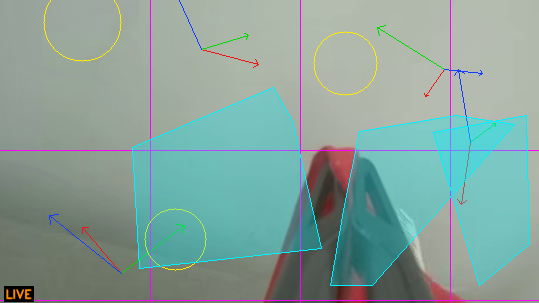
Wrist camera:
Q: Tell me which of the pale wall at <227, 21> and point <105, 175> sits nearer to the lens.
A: the pale wall at <227, 21>
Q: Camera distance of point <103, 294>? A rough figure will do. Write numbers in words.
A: two hundred ninety-five millimetres
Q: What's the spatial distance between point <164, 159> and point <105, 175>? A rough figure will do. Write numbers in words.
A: sixty-four millimetres
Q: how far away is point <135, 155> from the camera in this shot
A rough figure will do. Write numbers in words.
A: four hundred seventeen millimetres
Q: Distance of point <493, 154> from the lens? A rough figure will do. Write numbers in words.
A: four hundred fifty-four millimetres
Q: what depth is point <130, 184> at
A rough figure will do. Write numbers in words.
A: four hundred thirty-six millimetres
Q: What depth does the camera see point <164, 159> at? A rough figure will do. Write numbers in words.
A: four hundred twenty-two millimetres
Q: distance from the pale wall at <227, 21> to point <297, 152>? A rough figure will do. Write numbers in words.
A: one hundred sixty-two millimetres
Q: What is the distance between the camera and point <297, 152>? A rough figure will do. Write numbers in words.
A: four hundred twenty-eight millimetres
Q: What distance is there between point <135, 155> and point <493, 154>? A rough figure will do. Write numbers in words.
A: four hundred thirty-three millimetres
